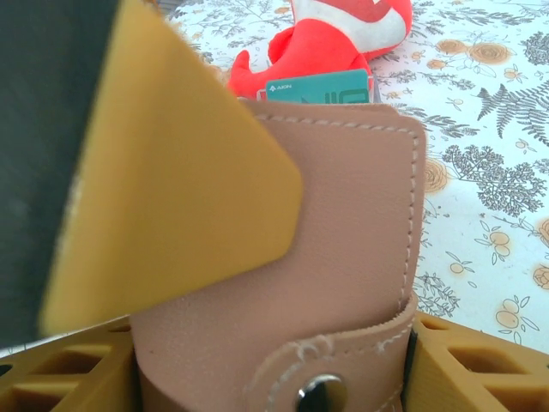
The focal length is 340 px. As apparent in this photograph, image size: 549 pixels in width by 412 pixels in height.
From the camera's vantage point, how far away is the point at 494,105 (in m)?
0.328

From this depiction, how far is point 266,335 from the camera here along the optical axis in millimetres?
65

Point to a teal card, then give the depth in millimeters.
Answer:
(317, 87), 286 millimeters

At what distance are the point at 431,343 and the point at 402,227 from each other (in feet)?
0.084

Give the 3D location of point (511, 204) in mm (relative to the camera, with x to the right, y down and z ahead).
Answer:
(187, 0, 266)

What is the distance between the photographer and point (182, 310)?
6.4cm

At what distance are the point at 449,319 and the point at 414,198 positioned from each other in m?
0.196

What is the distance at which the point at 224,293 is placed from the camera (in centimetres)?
6.4

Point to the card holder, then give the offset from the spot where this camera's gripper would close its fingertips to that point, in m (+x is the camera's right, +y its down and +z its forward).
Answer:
(344, 248), offset (0.013, -0.026, -0.026)

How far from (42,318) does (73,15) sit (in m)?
0.029

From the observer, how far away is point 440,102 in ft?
1.124

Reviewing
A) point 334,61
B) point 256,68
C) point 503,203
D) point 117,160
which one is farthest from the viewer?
point 256,68

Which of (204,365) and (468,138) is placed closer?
(204,365)

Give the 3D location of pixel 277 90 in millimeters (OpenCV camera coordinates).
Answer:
(2, -99, 291)

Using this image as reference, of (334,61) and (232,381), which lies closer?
(232,381)

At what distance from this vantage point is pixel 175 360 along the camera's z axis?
66 millimetres

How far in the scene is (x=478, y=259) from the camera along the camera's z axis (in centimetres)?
24.5

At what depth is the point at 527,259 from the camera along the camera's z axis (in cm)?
23.9

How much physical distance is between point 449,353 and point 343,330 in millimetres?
22
